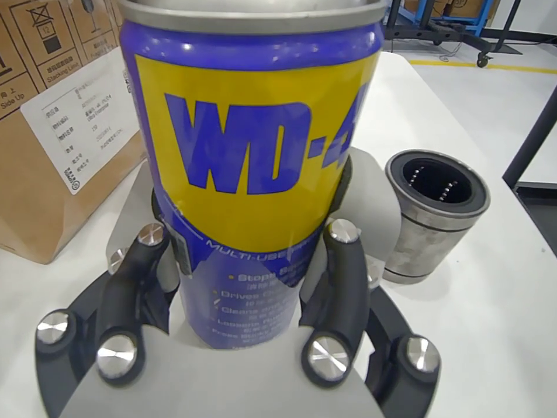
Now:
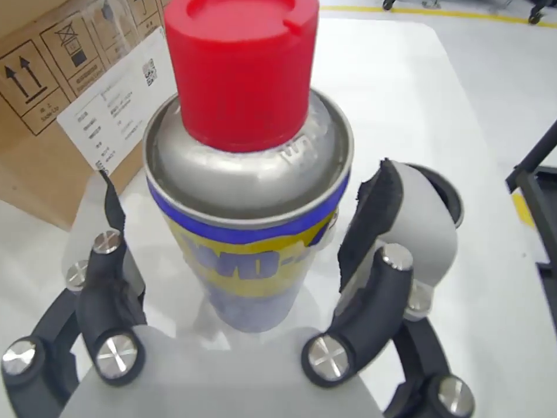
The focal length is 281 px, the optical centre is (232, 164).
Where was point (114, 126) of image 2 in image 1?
[89, 130]
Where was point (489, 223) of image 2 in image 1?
[499, 219]
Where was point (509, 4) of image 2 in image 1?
[457, 51]
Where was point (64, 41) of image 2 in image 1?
[37, 22]
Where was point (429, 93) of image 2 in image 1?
[411, 106]
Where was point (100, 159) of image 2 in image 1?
[70, 167]
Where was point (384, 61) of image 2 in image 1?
hidden
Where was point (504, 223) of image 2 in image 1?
[513, 218]
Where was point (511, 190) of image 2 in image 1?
hidden
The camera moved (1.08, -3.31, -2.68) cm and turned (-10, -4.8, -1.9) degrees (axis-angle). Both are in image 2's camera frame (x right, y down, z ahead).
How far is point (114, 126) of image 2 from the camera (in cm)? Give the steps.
Match in image 1: (89, 130)
Lens distortion: small
Corrected for the turn = (89, 130) rotated by (10, 4.8, 1.9) degrees = (115, 77)
Parallax in y = 77 - 126 = -49 px
Pixels from centre = 77 - 164 = -87 px
Depth = (focal length * move down - pixels from centre * move ahead) / parallax = (281 * (-3.31) - (-87) * (-2.68)) / (-49) = (-930.11 - 233.16) / (-49) = -1163.27 / (-49) = 23.7 cm
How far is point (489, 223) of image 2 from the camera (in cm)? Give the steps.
Match in image 1: (499, 219)
Lens distortion: too large to triangulate
Depth by eye ≈ 21.5 cm
